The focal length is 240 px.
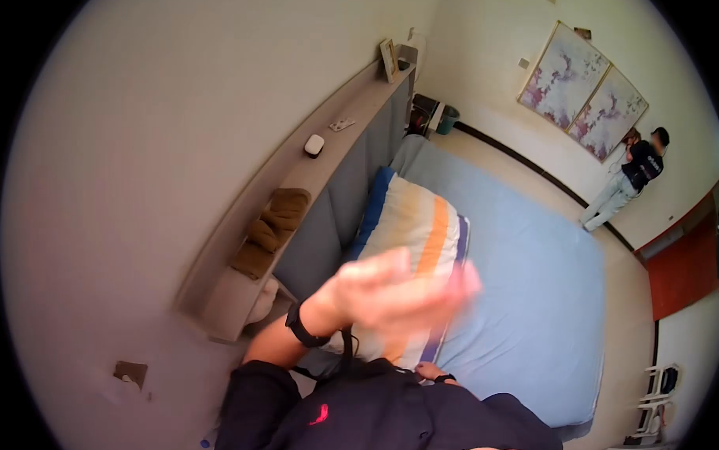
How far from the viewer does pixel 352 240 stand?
3.395 feet

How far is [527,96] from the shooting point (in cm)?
153.8

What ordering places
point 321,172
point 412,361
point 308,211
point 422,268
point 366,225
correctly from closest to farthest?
point 308,211, point 321,172, point 412,361, point 422,268, point 366,225

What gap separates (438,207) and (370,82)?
63.1 centimetres

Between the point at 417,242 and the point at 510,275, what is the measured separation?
64.3cm

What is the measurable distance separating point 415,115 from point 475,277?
1.178 m

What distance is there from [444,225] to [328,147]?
0.590m

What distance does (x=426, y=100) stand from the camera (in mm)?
1657

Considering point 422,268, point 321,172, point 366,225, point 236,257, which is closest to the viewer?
point 236,257

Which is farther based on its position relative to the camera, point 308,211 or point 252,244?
point 308,211

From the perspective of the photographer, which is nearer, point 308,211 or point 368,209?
point 308,211

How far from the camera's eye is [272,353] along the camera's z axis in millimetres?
280

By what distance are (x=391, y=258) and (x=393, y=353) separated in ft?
2.306

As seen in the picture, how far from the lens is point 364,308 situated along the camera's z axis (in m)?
0.190

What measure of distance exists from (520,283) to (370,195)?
3.091 ft

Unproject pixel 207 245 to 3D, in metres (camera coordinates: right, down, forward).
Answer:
(-0.308, 0.036, 0.417)

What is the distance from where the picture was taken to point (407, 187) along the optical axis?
1.029 m

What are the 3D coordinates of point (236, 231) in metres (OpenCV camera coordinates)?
(-0.276, 0.011, 0.492)

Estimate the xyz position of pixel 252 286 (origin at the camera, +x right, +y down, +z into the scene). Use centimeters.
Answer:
(-23.5, 13.1, 48.1)

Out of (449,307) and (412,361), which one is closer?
(412,361)

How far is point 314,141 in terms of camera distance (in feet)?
2.160

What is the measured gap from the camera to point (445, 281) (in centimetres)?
92.6

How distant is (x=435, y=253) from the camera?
0.929 m
